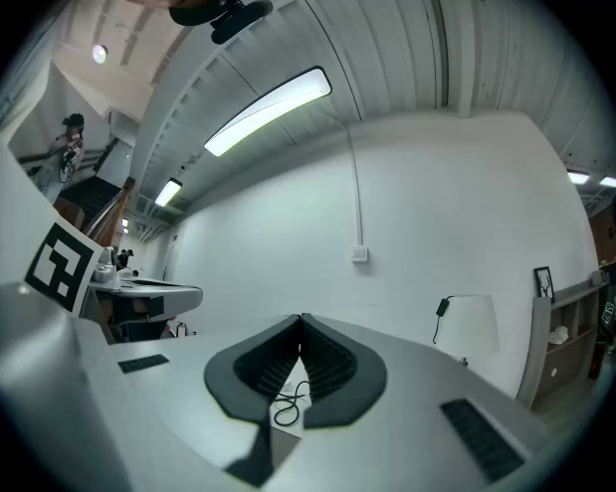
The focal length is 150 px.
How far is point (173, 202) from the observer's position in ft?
8.529

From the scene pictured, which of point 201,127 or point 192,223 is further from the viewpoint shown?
point 192,223

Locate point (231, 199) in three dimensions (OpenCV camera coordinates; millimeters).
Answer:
(-984, -601, 1753)

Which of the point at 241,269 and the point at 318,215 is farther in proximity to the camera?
the point at 241,269

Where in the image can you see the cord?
(291,405)

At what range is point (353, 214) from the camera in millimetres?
910

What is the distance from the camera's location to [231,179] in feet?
6.419

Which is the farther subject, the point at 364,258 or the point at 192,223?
the point at 192,223

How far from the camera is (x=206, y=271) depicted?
1613 millimetres

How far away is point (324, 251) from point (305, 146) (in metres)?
1.118

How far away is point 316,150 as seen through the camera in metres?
1.236

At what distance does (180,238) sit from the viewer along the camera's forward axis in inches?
101.07

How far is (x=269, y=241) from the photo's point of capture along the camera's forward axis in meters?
1.205

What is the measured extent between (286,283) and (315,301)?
0.253m

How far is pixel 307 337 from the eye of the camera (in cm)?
9.5

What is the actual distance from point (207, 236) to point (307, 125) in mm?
1831

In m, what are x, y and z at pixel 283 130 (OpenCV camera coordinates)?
(-0.244, -1.160, 1.274)

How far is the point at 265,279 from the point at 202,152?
1855 millimetres
